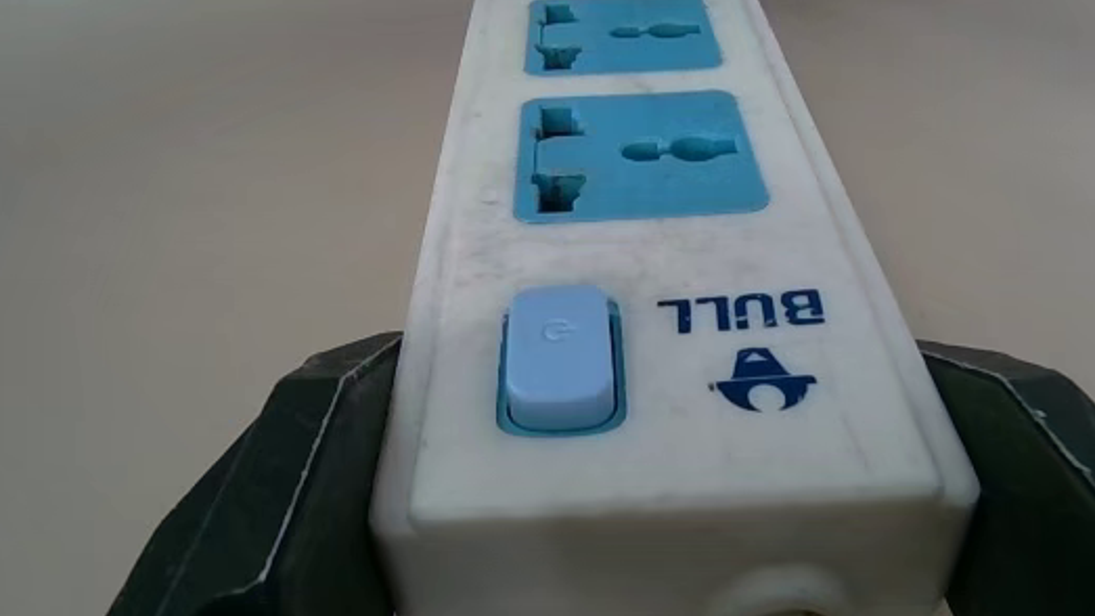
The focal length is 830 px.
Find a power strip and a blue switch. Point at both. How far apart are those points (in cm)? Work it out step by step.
Power strip: at (668, 432), depth ≈ 7.4 cm
Blue switch: at (557, 380), depth ≈ 7.6 cm
Gap in the image plane ≈ 1.1 cm
Depth gap = 7.6 − 7.4 = 0.2 cm
Straight-line distance = √(gap in the image plane² + depth gap²) = √(1.1² + 0.2²) = 1.1 cm
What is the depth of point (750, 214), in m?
0.100
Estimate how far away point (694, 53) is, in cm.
13.6
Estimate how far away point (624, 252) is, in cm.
9.5
